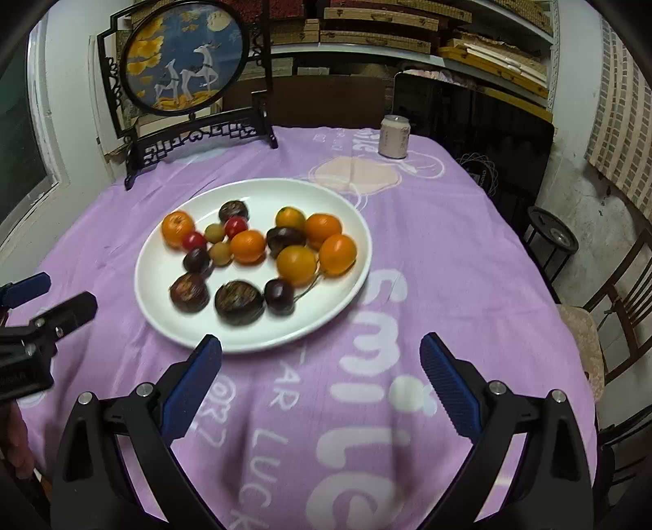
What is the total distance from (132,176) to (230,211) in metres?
0.412

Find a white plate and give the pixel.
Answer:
(260, 342)

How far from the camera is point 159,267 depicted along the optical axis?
0.241 metres

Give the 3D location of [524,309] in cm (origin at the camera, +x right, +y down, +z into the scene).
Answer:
(22.3, 4.8, 21.0)

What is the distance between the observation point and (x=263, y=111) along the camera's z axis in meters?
0.508

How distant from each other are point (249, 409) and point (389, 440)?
0.346 feet

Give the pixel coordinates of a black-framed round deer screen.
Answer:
(183,65)

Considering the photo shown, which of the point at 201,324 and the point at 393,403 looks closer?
the point at 393,403

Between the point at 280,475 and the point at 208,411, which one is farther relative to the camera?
the point at 208,411

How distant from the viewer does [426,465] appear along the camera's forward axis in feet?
0.409

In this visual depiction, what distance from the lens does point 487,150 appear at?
0.969 m

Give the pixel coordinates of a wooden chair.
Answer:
(611, 310)

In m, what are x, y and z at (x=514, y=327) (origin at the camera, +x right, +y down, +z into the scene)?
(0.196, 0.063, 0.197)

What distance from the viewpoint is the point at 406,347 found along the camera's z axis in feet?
0.642

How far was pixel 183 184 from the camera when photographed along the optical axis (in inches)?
16.38

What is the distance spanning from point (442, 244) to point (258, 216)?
23.7 centimetres

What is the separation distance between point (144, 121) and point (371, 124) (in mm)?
1296

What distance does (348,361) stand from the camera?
0.627 feet

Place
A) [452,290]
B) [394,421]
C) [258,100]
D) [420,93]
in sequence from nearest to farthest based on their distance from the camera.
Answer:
[394,421] < [452,290] < [258,100] < [420,93]

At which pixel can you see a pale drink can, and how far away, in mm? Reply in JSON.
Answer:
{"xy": [393, 136], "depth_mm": 455}

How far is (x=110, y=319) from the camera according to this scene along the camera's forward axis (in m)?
0.200
